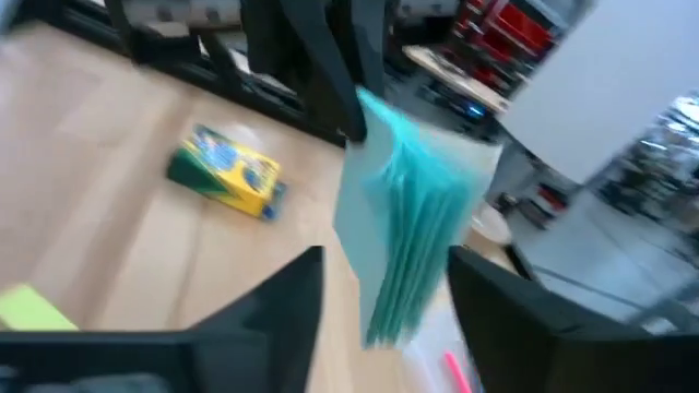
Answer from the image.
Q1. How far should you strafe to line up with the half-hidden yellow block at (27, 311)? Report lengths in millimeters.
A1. 201 millimeters to the left

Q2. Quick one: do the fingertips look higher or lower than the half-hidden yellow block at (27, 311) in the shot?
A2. higher

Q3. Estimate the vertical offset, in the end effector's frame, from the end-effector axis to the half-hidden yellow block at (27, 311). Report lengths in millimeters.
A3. 79 millimeters down

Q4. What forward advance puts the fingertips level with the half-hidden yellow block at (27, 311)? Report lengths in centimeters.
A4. approximately 7.3 centimeters

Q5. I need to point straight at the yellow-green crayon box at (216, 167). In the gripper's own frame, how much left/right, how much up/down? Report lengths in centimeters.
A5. 14.1 centimeters to the left, then 3.6 centimeters down

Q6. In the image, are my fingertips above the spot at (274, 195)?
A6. no

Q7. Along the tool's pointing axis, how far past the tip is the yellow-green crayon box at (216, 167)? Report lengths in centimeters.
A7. approximately 23.3 centimeters

